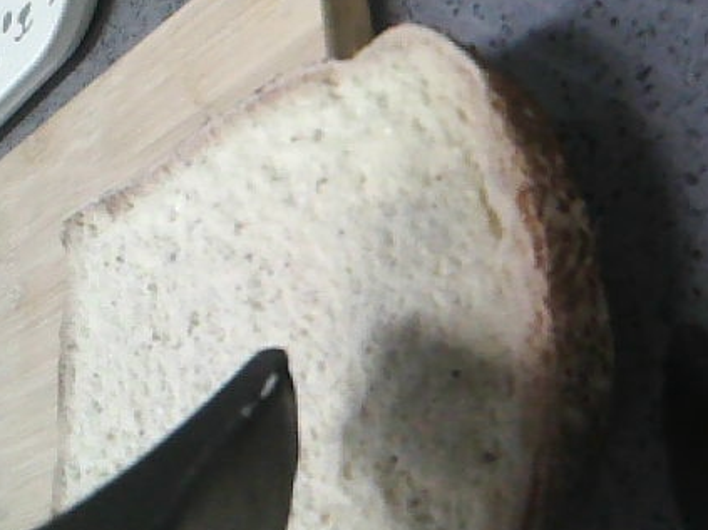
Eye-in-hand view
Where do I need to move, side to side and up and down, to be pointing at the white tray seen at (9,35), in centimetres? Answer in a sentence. The end effector points straight at the white tray seen at (9,35) after shifting 20.5 cm left and 0.1 cm up.
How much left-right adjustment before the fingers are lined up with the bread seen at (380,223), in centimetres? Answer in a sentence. The lateral offset of the bread seen at (380,223) from the gripper fingertips is 1.8 cm left.
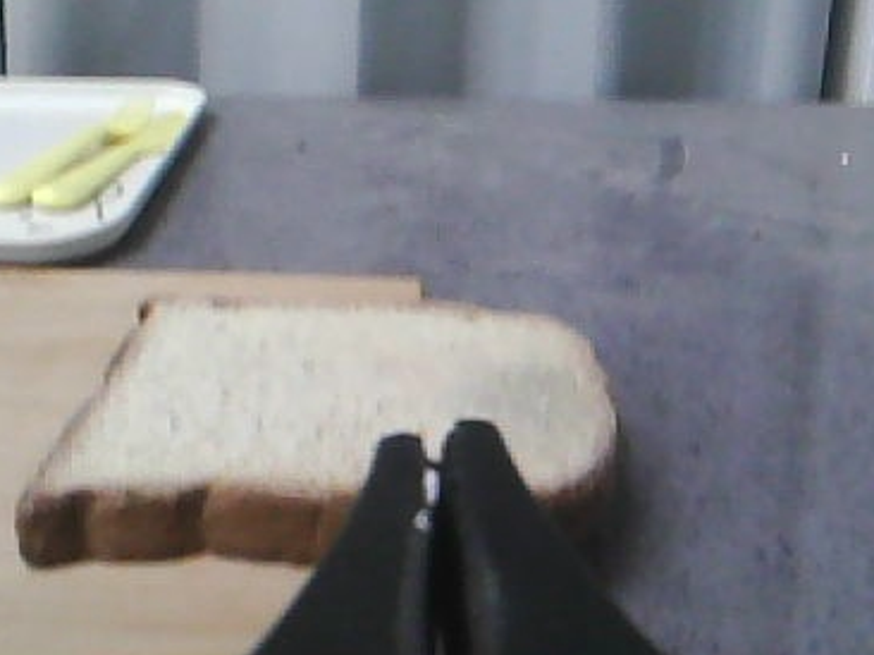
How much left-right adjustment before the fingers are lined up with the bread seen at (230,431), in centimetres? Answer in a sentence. The lateral offset of the bread seen at (230,431) from the gripper fingertips is 5.3 cm left.
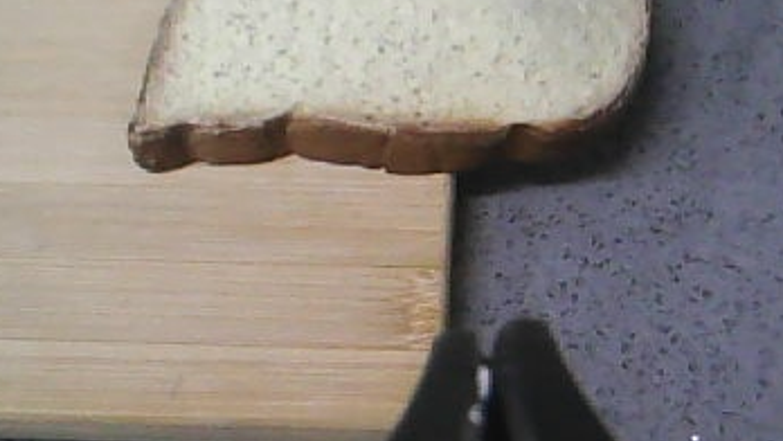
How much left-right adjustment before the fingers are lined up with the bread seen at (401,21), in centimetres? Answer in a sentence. The lateral offset of the bread seen at (401,21) from the gripper fingertips is 2.7 cm left.
